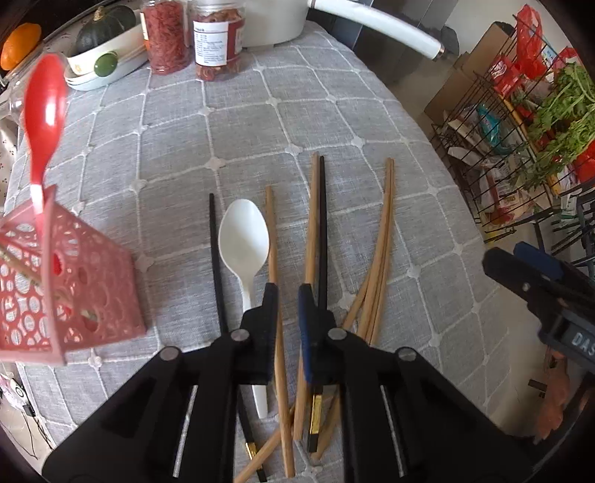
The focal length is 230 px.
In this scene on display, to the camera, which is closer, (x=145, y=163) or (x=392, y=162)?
(x=145, y=163)

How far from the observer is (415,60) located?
27.43 inches

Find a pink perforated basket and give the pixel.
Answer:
(71, 282)

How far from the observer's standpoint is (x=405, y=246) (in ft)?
0.615

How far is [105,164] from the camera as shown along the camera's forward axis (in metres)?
0.165

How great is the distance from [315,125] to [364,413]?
0.768ft

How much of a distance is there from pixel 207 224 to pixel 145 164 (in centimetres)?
8.9

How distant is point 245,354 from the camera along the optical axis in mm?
72

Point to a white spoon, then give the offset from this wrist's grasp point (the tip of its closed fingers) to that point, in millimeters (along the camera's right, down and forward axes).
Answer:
(244, 242), offset (-30, -29, 28)

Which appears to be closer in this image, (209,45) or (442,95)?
(209,45)

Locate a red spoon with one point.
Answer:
[43,112]

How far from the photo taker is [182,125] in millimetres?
192

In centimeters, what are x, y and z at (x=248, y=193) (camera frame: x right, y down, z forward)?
(-3.1, -3.3, 18.1)

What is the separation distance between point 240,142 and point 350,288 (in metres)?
0.159

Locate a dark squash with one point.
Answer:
(102, 38)

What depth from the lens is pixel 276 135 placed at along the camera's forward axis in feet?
0.668

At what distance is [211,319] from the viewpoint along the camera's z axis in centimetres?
14.6

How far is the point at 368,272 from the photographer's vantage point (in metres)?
0.174

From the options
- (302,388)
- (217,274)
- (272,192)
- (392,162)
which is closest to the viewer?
(302,388)

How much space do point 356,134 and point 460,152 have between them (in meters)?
0.338

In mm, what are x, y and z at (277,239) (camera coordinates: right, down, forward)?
(-8, 4, 173)
